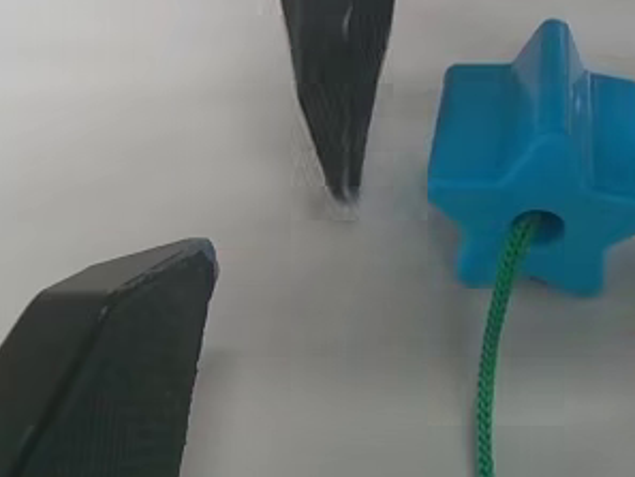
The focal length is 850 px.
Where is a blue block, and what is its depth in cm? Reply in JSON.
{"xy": [539, 133], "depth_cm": 10.1}
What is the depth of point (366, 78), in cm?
12.2
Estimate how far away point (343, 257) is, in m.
0.121
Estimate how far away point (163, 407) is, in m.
0.082
